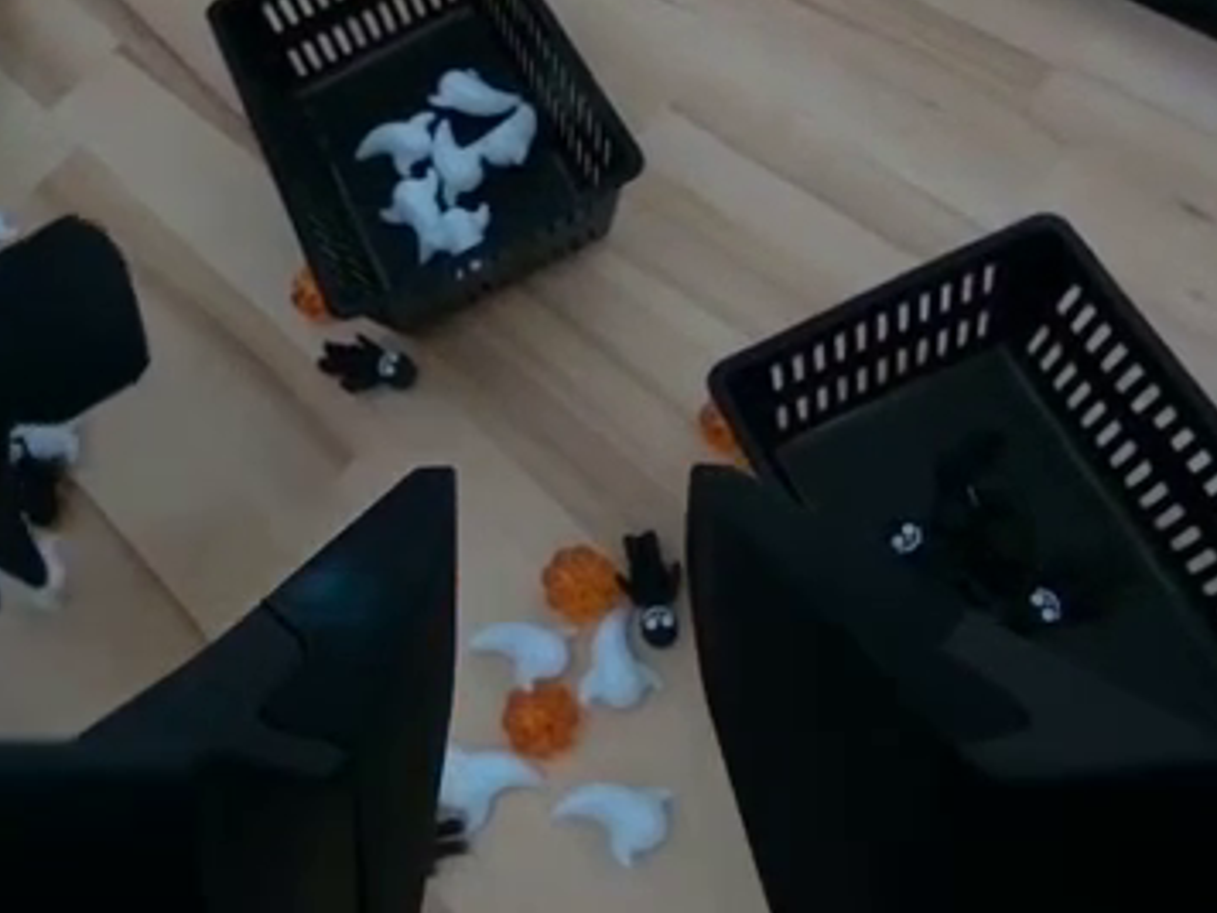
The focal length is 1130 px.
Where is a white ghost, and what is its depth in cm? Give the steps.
Position in the image: (617, 805)
Endpoints: (554, 816), (666, 831)
Apparent span = √((666 − 554)² + (831 − 816)²) = 113 px
Physical span ≈ 3.3 cm
Depth = focal length × physical span ÷ apparent span = 1130 × 3.3 ÷ 113 = 33.0 cm
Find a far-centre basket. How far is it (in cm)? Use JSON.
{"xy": [411, 1], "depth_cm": 45.9}
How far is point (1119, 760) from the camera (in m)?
0.05
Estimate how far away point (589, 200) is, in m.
0.37
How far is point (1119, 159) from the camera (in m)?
0.38
